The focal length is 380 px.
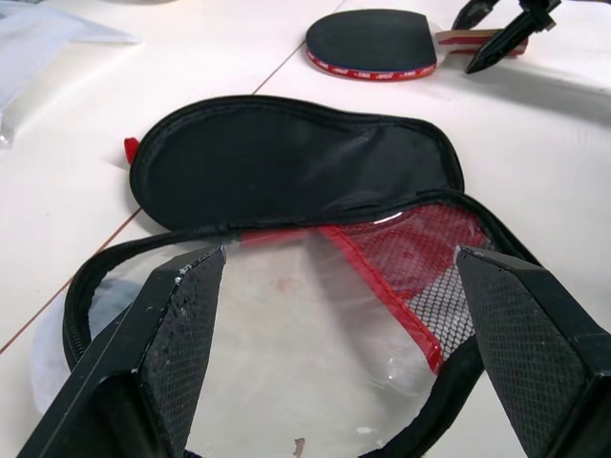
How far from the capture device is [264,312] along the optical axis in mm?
234

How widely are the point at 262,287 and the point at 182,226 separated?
7.3cm

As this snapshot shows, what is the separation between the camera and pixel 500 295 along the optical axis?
80mm

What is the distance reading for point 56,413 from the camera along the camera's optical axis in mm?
53

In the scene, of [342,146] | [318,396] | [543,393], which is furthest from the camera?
[342,146]

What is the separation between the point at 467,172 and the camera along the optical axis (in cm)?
31.3

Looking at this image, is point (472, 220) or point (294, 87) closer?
point (472, 220)

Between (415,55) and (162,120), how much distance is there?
0.275 m

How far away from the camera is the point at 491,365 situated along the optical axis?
3.29 inches

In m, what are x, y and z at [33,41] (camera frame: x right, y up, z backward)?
(-0.283, 0.199, -0.390)

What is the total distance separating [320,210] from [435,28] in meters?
0.339

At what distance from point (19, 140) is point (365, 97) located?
326mm

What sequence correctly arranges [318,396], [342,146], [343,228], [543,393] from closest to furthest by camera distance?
[543,393] → [318,396] → [343,228] → [342,146]

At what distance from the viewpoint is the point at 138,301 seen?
6.8cm

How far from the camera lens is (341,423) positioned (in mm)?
196

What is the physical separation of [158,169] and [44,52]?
218mm

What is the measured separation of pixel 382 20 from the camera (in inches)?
18.13

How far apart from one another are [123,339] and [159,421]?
1.5cm

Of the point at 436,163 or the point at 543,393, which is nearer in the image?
the point at 543,393

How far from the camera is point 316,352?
0.720ft

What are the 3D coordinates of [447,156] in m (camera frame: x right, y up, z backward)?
(0.120, 0.063, -0.314)

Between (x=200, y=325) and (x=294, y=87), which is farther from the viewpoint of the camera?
(x=294, y=87)

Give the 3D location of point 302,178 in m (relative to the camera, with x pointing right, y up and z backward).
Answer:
(-0.002, 0.041, -0.299)
